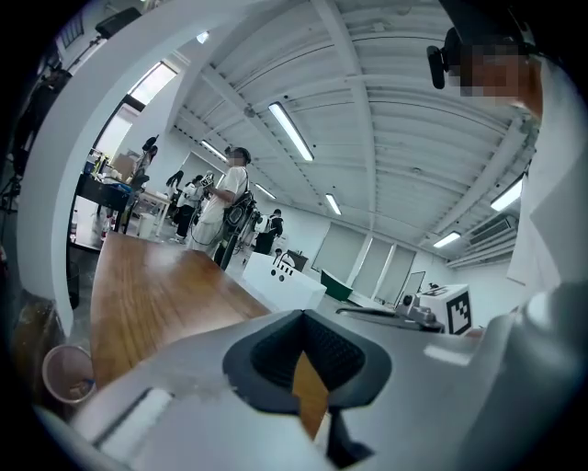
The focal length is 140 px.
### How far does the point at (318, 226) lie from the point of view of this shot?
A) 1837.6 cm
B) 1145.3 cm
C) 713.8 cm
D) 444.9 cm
D)

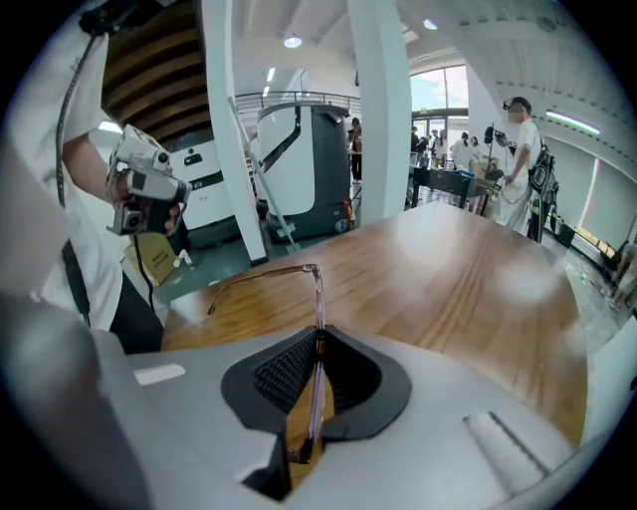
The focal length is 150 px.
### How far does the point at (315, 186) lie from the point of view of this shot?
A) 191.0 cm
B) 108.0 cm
B)

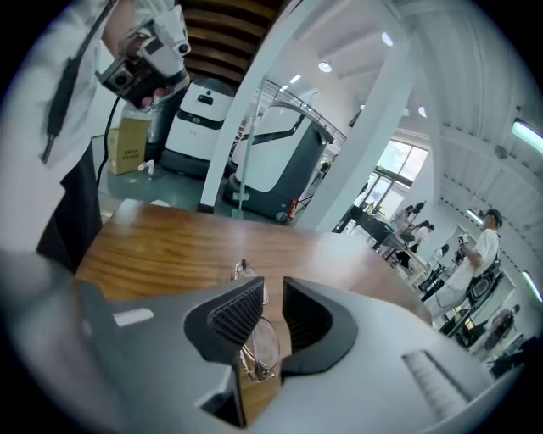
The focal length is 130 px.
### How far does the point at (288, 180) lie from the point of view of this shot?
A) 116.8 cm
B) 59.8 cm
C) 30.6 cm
A)

